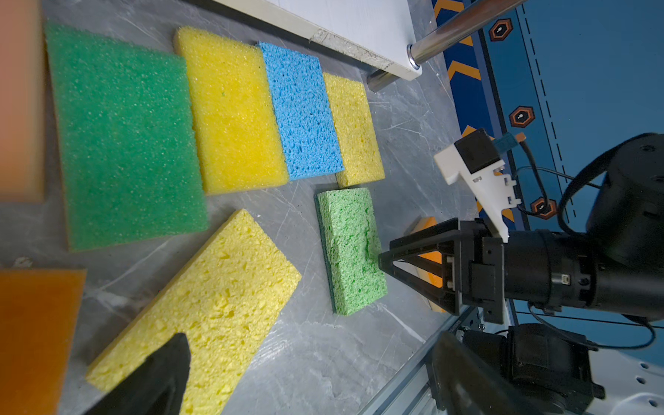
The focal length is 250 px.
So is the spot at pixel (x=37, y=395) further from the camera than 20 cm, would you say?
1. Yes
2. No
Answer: 2.
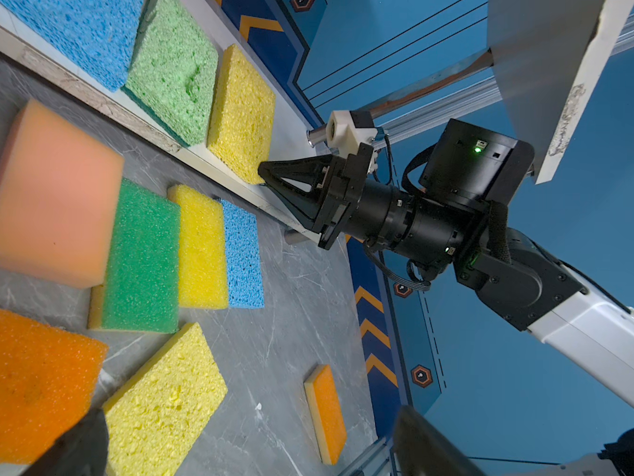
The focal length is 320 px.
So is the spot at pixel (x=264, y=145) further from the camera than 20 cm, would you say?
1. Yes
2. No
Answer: 1.
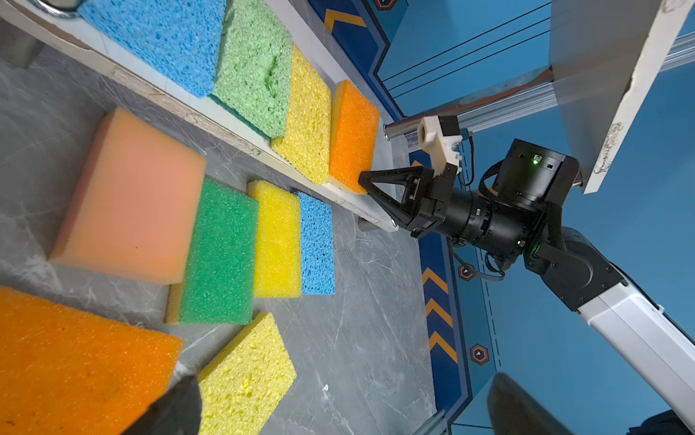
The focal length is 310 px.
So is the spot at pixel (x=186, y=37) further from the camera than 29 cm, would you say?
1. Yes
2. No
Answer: 2.
